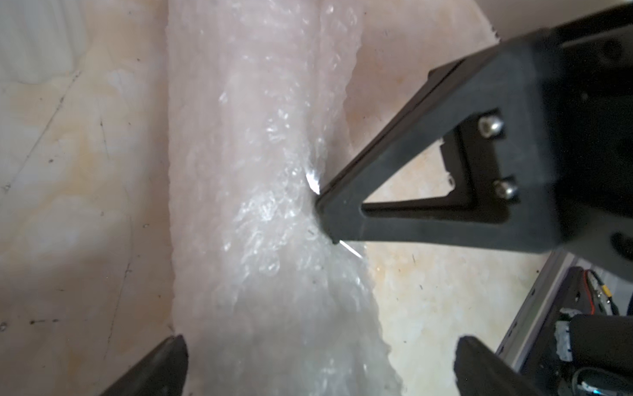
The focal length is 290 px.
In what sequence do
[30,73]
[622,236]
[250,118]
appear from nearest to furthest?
[622,236] → [250,118] → [30,73]

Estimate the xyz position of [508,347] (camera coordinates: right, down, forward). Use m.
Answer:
(0.172, 0.125, 0.264)

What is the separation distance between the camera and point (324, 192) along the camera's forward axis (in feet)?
0.381

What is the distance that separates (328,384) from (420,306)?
15.2 cm

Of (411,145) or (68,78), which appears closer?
(411,145)

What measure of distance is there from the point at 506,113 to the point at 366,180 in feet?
0.156

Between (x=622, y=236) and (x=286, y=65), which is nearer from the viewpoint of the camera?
(x=622, y=236)

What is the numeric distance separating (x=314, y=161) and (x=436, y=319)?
0.592ft

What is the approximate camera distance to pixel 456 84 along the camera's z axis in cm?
9.1

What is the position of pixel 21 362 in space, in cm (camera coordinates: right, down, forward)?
(-12.3, 6.4, 12.4)

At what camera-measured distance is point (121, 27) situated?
0.171 meters

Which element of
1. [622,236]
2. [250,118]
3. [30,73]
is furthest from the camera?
[30,73]

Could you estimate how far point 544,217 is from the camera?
0.097 m

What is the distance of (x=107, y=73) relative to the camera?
16.2 centimetres

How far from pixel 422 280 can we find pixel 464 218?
0.479 feet

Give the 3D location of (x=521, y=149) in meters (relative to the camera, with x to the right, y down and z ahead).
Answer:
(0.065, -0.014, 0.091)

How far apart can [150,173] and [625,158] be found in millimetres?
195

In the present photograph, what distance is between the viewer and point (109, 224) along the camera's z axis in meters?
0.148

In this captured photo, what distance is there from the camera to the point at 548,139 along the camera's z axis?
0.089m

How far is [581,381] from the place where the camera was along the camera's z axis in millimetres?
264

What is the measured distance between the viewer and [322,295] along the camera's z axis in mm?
110

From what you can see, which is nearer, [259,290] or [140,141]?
[259,290]

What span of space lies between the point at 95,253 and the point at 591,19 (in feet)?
0.697
